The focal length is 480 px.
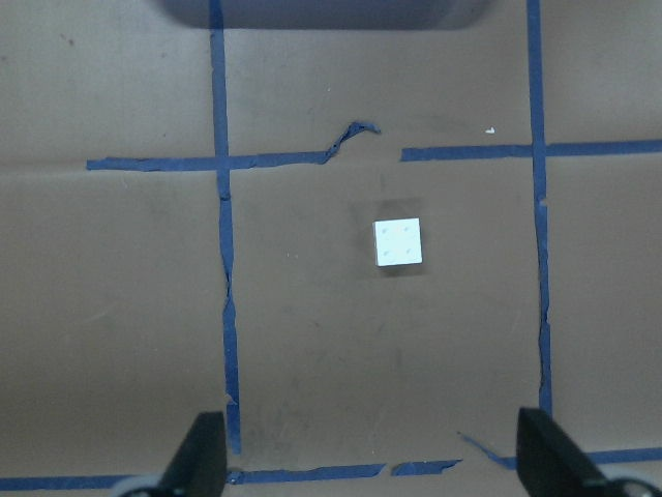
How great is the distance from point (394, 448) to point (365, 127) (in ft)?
0.802

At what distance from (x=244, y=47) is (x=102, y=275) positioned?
0.202m

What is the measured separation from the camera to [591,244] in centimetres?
36.5

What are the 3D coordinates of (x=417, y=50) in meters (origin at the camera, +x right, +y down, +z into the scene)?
(0.063, -0.149, 0.361)

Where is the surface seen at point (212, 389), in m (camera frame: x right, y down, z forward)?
(-0.092, 0.107, 0.365)

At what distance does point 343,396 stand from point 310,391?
2.5cm

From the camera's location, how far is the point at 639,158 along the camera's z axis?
36.4 centimetres

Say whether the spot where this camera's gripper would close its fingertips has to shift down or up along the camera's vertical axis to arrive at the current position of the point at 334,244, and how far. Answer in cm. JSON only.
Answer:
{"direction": "up", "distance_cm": 6.0}

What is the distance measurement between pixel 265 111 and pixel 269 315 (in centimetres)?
15.3

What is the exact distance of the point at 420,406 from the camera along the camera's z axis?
36.7 cm

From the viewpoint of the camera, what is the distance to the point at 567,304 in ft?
1.202

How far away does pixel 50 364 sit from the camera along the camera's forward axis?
0.364m

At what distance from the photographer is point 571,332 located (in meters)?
0.367

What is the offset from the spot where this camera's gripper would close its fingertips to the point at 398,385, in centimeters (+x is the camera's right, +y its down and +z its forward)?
(3.8, 4.7, 20.6)

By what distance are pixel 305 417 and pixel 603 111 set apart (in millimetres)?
324

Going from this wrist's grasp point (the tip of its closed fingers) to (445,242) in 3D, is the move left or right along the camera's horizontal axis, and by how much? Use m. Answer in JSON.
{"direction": "right", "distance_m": 0.073}

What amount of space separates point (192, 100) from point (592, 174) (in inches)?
12.05

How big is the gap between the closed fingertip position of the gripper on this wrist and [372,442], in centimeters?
22.7

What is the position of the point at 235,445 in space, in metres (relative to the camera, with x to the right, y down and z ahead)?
(-0.075, 0.150, 0.367)

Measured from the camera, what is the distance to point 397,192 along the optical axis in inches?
14.29

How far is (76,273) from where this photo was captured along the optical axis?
0.363 meters

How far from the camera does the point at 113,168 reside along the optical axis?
36.1 cm
